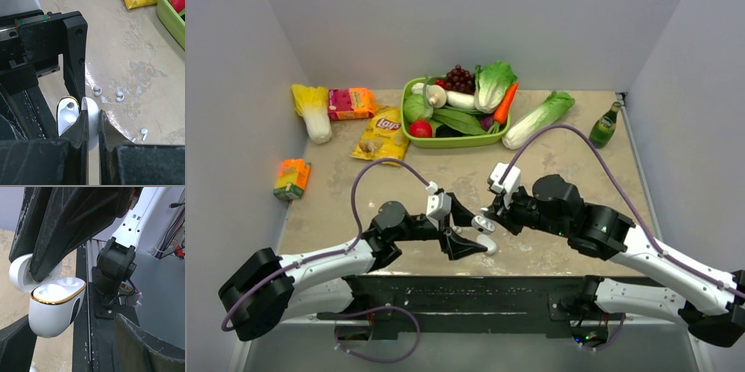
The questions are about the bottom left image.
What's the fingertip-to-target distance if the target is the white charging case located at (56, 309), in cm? About 4.9 centimeters.
